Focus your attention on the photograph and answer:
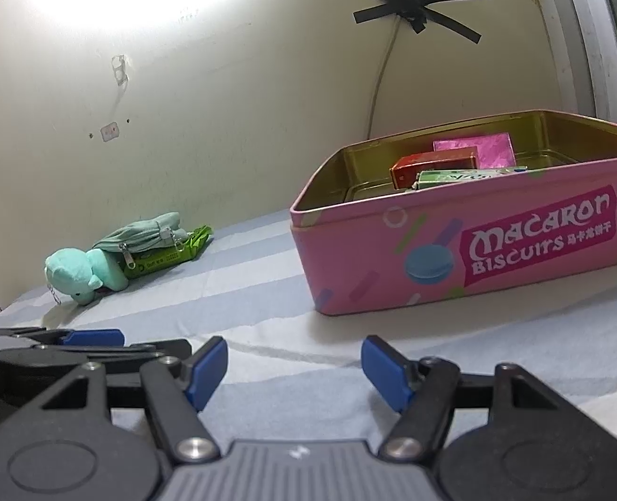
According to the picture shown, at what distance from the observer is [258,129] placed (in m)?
0.483

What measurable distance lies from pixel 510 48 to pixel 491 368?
1.714 ft

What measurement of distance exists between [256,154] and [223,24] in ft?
0.677

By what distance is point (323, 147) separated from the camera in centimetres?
49.4

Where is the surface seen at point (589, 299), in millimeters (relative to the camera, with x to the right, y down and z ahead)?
(161, 26, 152)

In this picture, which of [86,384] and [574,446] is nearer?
[574,446]

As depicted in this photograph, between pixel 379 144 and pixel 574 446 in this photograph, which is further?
pixel 379 144

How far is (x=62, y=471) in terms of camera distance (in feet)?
0.129

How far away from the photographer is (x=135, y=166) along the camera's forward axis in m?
0.500

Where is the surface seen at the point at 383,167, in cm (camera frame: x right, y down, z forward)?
(10.2, -11.4, 46.4)

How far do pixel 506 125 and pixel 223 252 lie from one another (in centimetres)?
40.6

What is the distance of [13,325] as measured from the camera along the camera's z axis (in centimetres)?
41.2

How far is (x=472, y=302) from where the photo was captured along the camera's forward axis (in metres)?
0.190

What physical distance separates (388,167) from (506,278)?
30.7 cm

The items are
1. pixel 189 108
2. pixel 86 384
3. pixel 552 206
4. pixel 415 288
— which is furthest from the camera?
pixel 189 108

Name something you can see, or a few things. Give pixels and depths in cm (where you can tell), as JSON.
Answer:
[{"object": "mint plush bear", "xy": [76, 275], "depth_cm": 35.1}, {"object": "taped cable", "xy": [383, 69]}, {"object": "green packet", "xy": [170, 258], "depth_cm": 41.8}, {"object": "teal zip pouch", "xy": [144, 235], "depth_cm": 37.1}]

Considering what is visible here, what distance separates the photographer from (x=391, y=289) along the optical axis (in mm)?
204

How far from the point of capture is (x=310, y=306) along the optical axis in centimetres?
24.2
